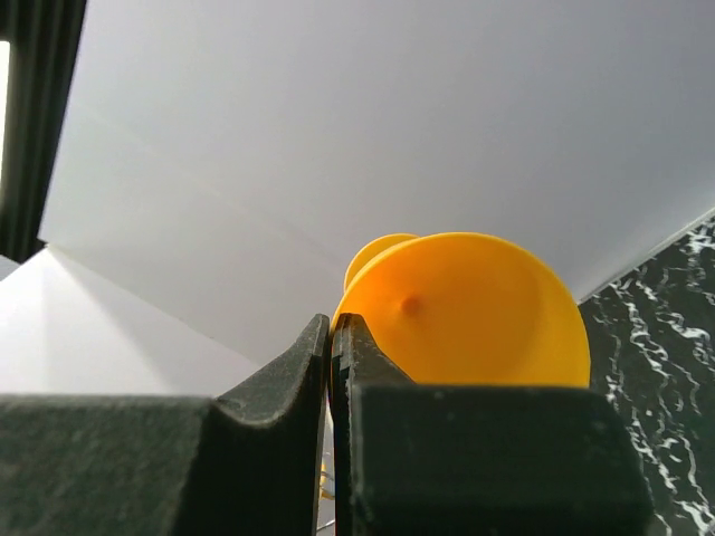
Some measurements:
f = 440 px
The straight-line distance between the surface at x=439, y=262 and the surface at x=207, y=221 is 78.9 cm.
The actual distance between the surface at x=442, y=315 and the surface at x=416, y=34 is close to 55.2 cm.
The camera is separated from the surface at x=416, y=34 by 61.8 cm.
When the surface at x=207, y=221 and the surface at x=442, y=315 are compared by camera distance, the farther is the surface at x=207, y=221.
Comparing the surface at x=666, y=80 and the surface at x=467, y=417, the more distant object is the surface at x=666, y=80.
The surface at x=439, y=262 lies at roughly 18.4 cm from the camera.
From the surface at x=467, y=417 to the surface at x=438, y=89 it is 69.6 cm.
